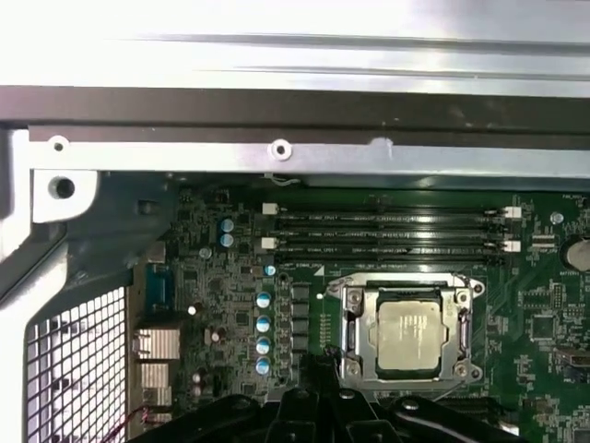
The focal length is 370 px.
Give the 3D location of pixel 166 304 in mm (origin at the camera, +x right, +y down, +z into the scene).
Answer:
(-80, 49, 230)

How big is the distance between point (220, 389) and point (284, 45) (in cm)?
23.2

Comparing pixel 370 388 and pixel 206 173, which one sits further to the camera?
pixel 370 388

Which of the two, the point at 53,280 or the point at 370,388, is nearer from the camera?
the point at 53,280

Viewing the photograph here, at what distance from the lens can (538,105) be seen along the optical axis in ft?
0.273

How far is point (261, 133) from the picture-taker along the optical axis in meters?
0.083

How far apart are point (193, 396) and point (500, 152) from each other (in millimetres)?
225

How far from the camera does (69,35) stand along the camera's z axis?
0.241 m

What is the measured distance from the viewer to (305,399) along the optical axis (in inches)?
4.13

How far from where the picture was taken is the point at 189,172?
3.39 inches

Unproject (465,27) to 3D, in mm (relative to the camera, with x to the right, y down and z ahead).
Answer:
(119, -138, 250)

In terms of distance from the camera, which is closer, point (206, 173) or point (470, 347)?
point (206, 173)

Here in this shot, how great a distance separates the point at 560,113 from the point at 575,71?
0.773 feet

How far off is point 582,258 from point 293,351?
19.6 cm

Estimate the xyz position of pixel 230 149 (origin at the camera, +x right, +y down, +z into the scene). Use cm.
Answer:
(-1.4, -1.8, 8.3)

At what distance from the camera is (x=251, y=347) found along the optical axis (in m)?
0.235

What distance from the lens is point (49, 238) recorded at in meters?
0.094

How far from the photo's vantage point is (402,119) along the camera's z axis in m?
0.083

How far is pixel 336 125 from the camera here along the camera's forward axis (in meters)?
0.083

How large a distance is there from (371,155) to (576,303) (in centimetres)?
24.2

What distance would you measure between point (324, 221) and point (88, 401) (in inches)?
6.09
